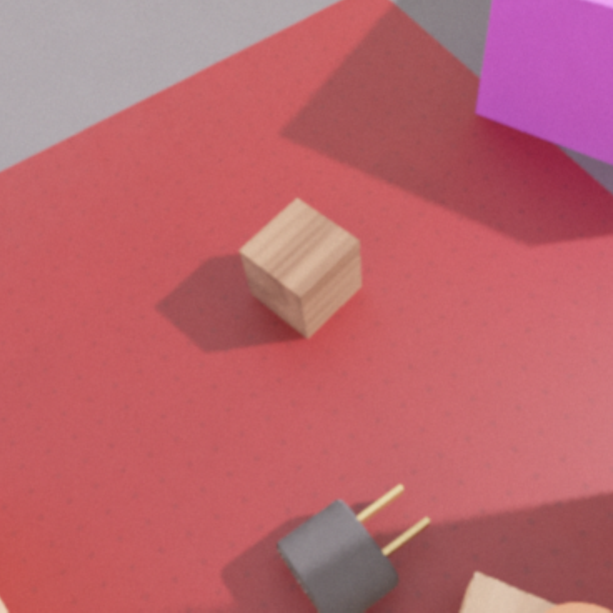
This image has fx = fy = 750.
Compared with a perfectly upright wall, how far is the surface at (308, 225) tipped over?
90°
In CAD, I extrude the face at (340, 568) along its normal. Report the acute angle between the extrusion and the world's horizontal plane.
90°
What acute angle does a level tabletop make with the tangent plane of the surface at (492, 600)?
0°
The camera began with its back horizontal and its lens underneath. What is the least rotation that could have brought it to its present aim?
31°
